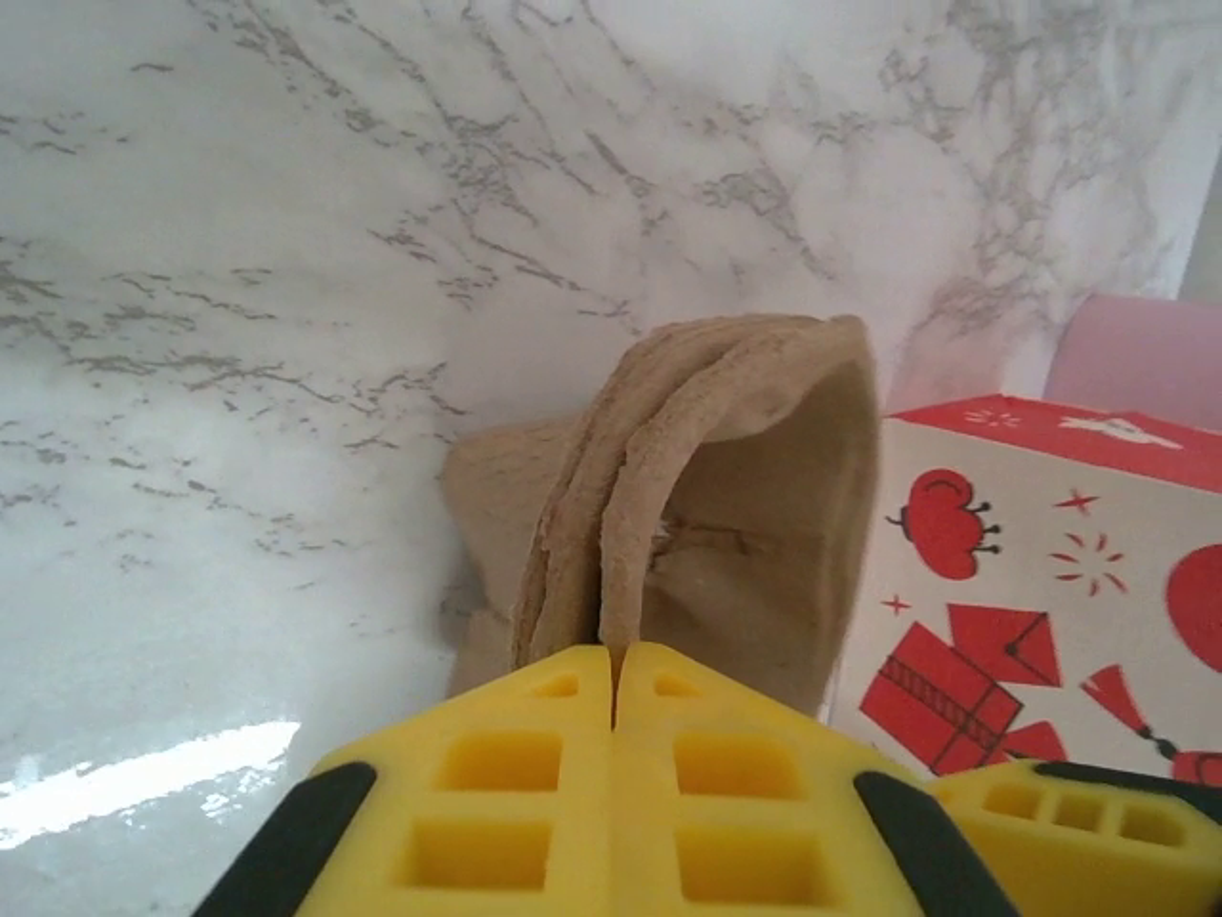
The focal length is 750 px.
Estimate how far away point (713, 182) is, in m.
0.179
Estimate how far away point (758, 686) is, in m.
0.171
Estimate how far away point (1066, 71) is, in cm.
30.2
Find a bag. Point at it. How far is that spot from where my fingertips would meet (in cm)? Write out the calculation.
Where the fingertips would meet: pixel (616, 688), depth ≈ 9.5 cm
Bag: pixel (690, 516), depth ≈ 17.1 cm
Ahead = object depth - fingertip depth = 17.1 - 9.5 = 7.6 cm
Right of the fingertips ≈ 1.8 cm
Down from the fingertips ≈ -1.6 cm
Straight-line distance = sqrt(ahead^2 + right^2 + down^2) = sqrt(7.6^2 + 1.8^2 + (-1.6)^2) = 8.0 cm
